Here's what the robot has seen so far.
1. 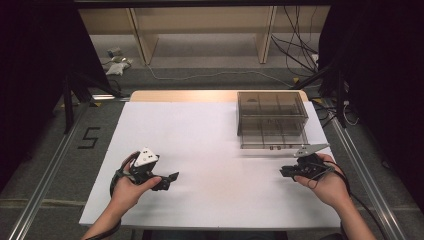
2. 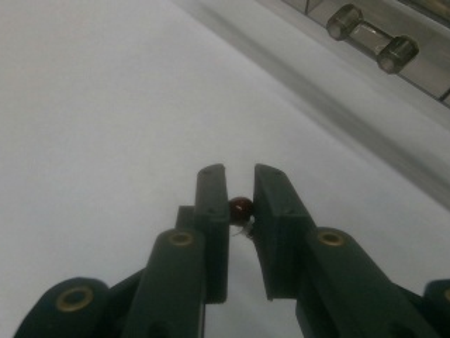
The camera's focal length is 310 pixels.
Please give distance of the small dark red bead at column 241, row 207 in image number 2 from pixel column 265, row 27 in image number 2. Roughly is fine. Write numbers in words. thirteen centimetres
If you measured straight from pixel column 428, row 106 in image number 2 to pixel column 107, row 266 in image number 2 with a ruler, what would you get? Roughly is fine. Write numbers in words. eighteen centimetres
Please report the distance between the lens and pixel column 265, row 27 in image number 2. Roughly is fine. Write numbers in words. nineteen centimetres
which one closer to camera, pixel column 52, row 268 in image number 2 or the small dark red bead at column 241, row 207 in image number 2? the small dark red bead at column 241, row 207 in image number 2
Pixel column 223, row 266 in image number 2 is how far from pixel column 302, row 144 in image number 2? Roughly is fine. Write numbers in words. ten centimetres
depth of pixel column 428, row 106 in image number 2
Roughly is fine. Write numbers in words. sixteen centimetres
